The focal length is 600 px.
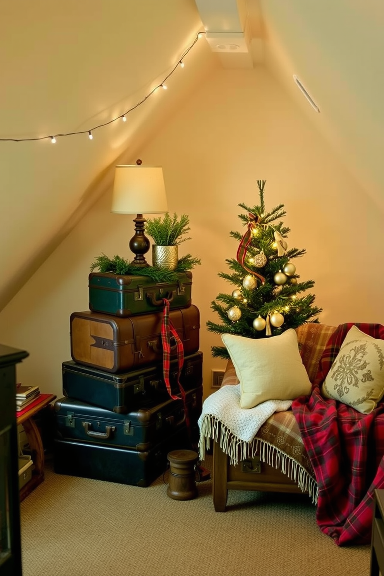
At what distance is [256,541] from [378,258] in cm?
202

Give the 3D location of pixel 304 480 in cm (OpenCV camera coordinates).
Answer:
(51, 87, 271)

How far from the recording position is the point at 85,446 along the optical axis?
3223 mm

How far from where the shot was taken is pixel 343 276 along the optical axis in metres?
3.93

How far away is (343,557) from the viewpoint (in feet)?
8.14

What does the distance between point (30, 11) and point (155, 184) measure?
67.3 inches

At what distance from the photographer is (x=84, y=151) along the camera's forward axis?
9.63 feet

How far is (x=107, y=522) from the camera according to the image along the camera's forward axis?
109 inches

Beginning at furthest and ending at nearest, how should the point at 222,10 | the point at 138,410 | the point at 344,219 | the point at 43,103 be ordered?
the point at 344,219, the point at 138,410, the point at 222,10, the point at 43,103

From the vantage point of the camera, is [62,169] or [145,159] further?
[145,159]

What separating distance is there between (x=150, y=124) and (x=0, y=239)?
4.63 ft

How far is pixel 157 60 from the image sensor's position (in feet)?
9.46

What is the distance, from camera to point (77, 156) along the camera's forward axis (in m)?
2.87

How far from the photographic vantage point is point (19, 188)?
246 cm

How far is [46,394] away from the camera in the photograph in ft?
11.4

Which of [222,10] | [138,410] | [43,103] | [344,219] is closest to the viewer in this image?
[43,103]

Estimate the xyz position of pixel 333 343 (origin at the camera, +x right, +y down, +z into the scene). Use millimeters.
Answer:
(760, 296, 3234)

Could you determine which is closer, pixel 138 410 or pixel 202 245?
pixel 138 410

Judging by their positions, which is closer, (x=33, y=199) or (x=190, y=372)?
(x=33, y=199)

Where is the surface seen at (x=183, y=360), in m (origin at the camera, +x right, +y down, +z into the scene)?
(-0.05, 0.41, 3.43)

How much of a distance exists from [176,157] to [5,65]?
2378mm

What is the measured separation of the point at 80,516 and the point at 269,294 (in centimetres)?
156

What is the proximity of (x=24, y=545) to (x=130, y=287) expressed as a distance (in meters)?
1.31
